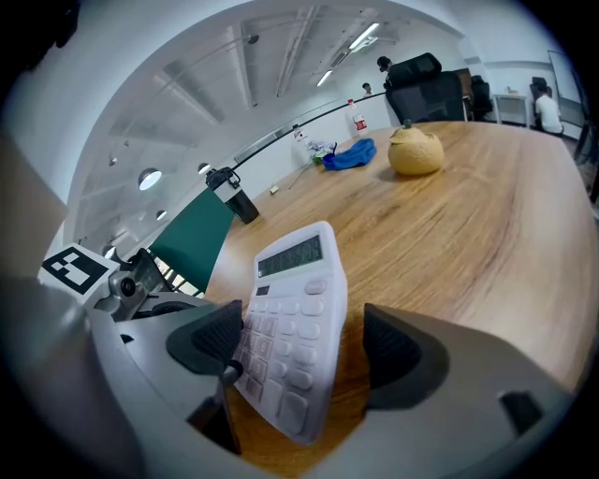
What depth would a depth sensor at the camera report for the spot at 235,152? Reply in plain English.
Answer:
Approximately 4.62 m.
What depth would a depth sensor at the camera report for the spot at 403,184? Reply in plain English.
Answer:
The depth is 0.19 m.
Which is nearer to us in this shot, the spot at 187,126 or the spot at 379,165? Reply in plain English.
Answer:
The spot at 379,165 is in front.
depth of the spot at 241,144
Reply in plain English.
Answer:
The depth is 4.54 m.
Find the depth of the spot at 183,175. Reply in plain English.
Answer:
Around 4.43 m.
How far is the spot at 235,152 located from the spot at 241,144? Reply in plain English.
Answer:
It comes to 0.38 m.
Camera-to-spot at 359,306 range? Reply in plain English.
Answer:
That's 0.11 m.
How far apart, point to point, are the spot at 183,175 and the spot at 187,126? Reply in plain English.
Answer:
About 2.14 m, straight-line.
